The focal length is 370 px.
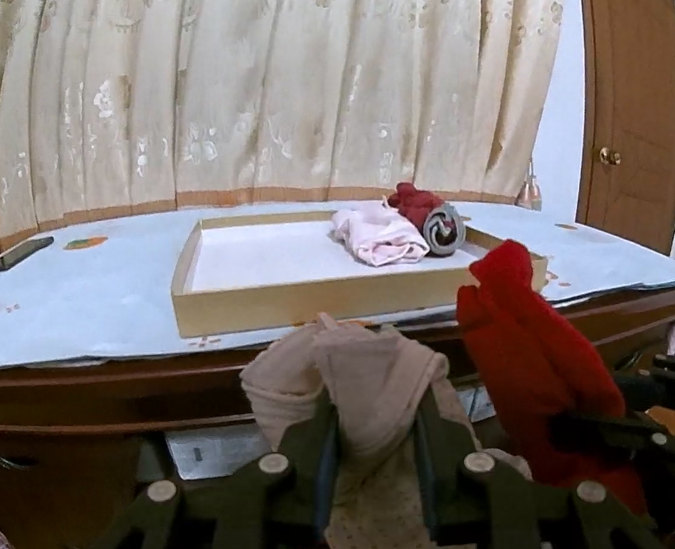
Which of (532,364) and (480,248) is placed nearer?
(532,364)

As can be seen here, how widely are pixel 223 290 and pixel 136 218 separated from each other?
0.55m

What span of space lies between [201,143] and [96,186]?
0.787 ft

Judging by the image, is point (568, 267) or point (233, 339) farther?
point (568, 267)

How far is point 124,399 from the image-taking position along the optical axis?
0.638 feet

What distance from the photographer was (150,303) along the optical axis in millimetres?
273

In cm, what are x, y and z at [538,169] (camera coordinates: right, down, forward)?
(57.5, -31.7, 93.4)

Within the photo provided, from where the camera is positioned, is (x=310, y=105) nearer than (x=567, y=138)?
Yes

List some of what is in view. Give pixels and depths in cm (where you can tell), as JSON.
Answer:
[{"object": "black phone", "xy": [18, 255]}, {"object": "flowered curtain", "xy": [236, 66], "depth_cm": 63.0}, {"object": "door", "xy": [631, 96], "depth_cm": 94.5}, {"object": "shallow cardboard tray", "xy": [242, 303], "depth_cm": 22.6}, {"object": "wooden dresser", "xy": [85, 388], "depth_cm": 18.2}]

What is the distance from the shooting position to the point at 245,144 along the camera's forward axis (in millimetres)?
699

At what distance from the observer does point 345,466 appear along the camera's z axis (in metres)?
0.10

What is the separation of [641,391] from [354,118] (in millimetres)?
720

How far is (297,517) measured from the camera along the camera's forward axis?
0.214ft

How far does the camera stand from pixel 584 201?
3.371 ft

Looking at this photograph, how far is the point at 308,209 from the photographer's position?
706 millimetres

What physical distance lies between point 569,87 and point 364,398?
1222 mm

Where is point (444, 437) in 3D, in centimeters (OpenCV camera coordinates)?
(2.7, 4.1, 8.5)

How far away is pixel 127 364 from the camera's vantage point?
196 mm
